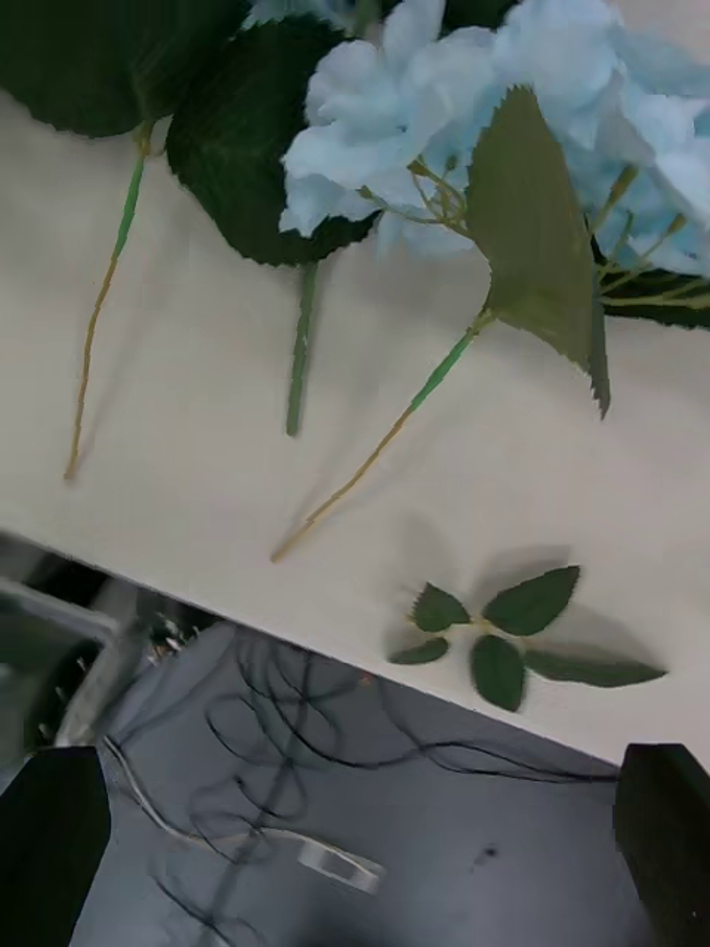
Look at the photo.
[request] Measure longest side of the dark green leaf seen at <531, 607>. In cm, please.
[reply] ~5 centimeters
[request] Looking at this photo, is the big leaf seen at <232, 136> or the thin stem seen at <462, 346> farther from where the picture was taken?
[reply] the thin stem
